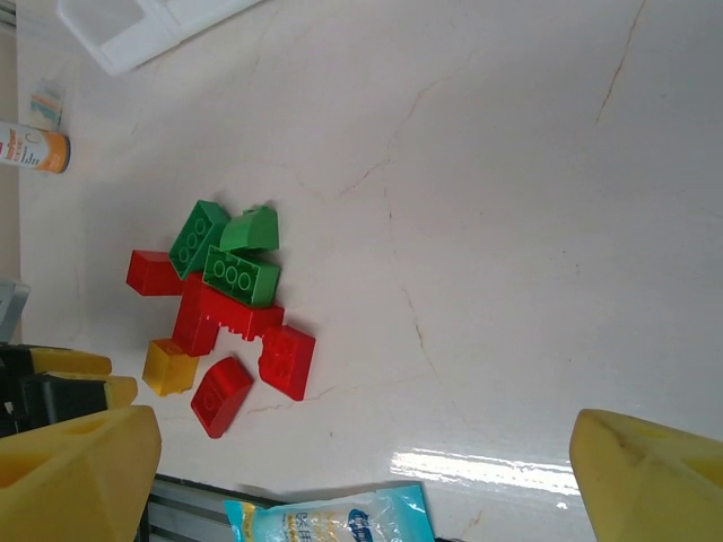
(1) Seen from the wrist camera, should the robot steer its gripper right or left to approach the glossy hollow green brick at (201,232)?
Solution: Left.
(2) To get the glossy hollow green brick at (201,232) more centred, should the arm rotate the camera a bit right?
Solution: No.
